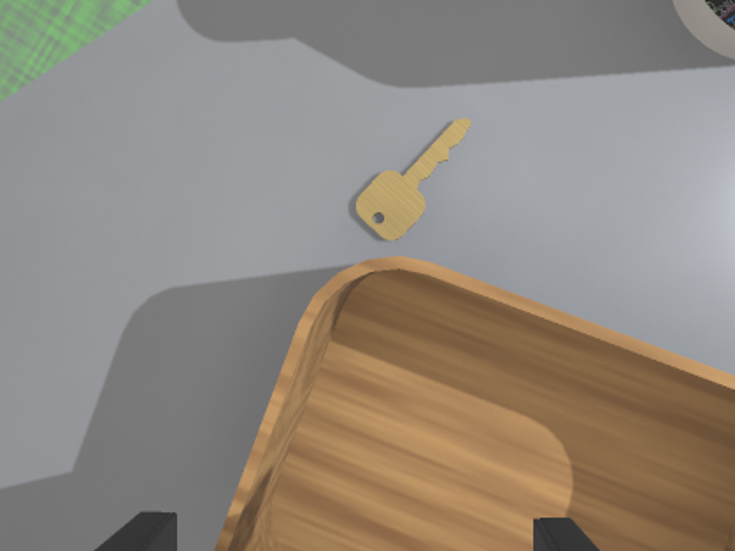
In the real scene, pixel (141, 343) and pixel (65, 183) are separated by 6.4 centimetres, point to point.
The depth of the bin at pixel (507, 444) is 19.2 centimetres.
From where the picture was taken, pixel (141, 343) is about 20.4 centimetres away.
Pixel (463, 457) sits 19.3 centimetres from the camera.
